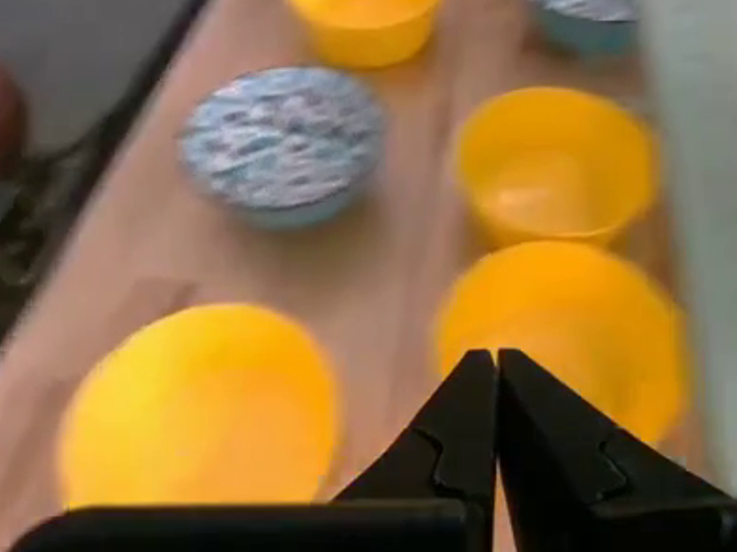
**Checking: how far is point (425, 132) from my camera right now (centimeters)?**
43.7 cm.

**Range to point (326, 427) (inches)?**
12.0 in.

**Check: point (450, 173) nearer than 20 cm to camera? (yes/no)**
No.

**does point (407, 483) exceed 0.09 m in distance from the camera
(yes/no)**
No.

